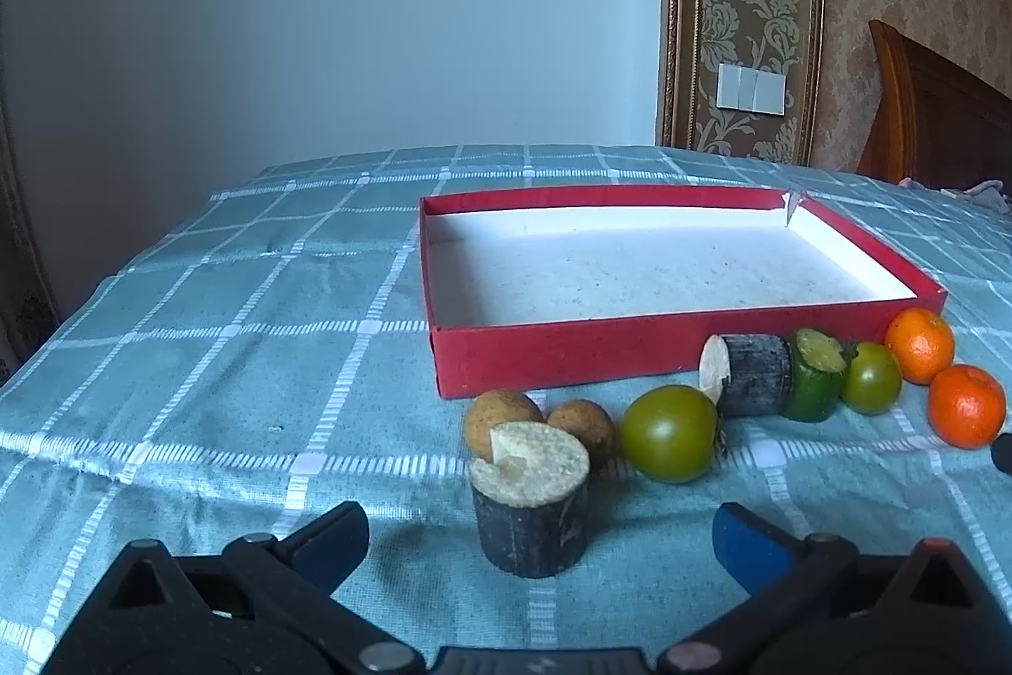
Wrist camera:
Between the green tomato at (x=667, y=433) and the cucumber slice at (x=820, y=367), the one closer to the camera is the green tomato.
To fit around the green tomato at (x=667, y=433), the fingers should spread 0.034 meters.
